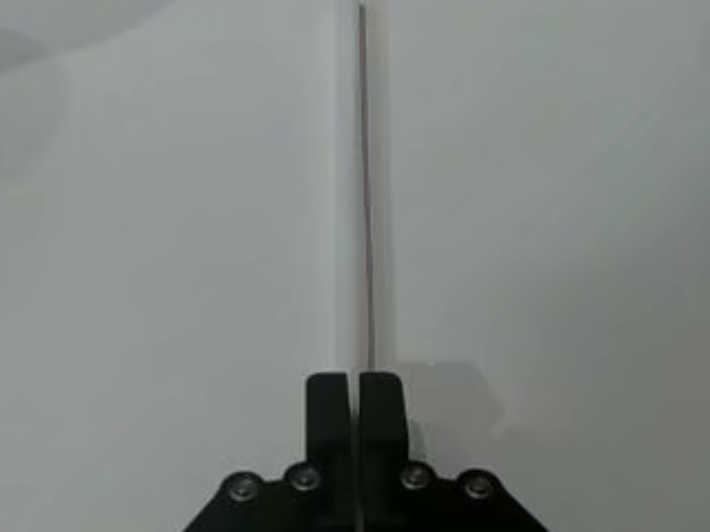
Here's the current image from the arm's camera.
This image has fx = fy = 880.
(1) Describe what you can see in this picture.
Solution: A black two-fingered gripper points toward a pale surface that has a thin, dark line running up it between lighter strips.
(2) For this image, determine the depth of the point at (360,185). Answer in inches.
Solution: 9.2 in
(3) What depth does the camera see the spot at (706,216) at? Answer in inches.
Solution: 9.3 in
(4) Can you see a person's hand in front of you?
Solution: No, there isn't one.
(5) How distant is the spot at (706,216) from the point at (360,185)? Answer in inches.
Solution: 3.6 in
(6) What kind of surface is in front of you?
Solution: It is a plain, pale grey or whitish surface with shadows falling on it.
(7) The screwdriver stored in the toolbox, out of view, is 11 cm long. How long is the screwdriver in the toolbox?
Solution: 11 cm
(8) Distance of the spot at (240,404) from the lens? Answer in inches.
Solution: 7.5 in
